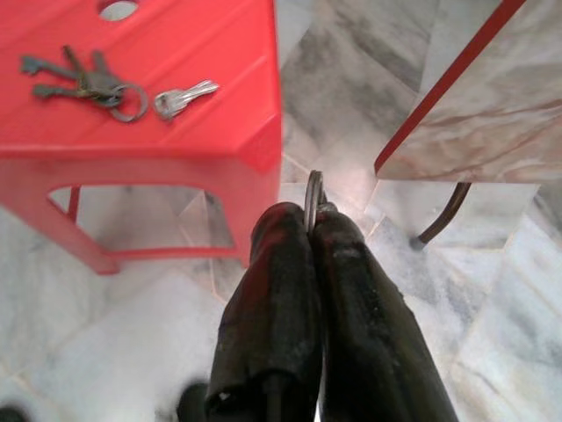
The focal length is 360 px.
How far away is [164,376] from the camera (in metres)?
0.61

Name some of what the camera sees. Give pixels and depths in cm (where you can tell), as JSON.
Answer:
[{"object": "keys", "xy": [87, 83], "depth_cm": 25.5}, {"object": "thin metal ring", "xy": [312, 186]}, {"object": "stool", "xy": [176, 132], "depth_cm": 25.7}]

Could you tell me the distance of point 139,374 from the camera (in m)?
0.60

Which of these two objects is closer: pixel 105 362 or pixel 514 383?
pixel 105 362

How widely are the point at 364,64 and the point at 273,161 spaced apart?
683 millimetres

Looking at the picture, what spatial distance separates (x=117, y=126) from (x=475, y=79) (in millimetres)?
287

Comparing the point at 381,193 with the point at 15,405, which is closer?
the point at 15,405

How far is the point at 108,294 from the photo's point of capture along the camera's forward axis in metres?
0.63

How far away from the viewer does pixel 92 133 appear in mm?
251

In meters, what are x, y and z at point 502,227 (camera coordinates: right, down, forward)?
(0.503, 0.040, 0.793)

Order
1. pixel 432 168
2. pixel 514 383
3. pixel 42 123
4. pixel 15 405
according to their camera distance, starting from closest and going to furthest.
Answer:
pixel 42 123 < pixel 432 168 < pixel 15 405 < pixel 514 383

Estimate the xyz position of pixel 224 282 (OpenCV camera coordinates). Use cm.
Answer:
(-10.3, 13.7, 66.4)

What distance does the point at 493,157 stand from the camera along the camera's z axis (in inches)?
16.76

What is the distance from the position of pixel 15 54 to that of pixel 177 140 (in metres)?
0.14

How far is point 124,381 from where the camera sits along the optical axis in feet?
1.96

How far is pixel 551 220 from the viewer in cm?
81.5

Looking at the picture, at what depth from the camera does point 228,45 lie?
0.941 ft

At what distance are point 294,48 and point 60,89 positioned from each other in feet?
2.24
